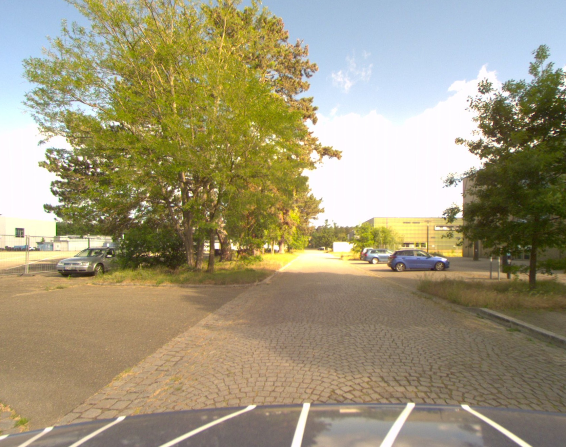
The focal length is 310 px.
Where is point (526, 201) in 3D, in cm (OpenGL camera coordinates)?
(653, 59, -781)

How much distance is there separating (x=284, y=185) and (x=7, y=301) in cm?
983

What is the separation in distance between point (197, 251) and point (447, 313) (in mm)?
12308

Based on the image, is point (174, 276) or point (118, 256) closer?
point (174, 276)

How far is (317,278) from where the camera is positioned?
15.6 meters

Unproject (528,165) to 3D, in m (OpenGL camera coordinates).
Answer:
(6.02, 1.42, -7.21)

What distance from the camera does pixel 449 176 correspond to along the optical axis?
9186 millimetres

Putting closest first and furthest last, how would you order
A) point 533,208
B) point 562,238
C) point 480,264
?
point 533,208 → point 562,238 → point 480,264

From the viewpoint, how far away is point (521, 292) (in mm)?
9669

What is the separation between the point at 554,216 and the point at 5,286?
18.8 meters

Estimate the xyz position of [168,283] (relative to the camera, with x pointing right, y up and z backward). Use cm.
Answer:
(-444, -242, -1242)

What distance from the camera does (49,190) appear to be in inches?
830

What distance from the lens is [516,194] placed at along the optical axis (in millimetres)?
7992

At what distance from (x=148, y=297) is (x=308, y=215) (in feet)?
119

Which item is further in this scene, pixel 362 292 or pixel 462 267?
pixel 462 267

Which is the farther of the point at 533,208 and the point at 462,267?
the point at 462,267

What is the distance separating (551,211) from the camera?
267 inches

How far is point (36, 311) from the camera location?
8105 mm

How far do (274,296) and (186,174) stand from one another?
18.0 ft

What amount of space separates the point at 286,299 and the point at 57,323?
5756 millimetres

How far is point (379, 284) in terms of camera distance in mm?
13774

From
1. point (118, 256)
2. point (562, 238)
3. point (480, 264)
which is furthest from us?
point (480, 264)

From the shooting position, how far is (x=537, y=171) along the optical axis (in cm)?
723
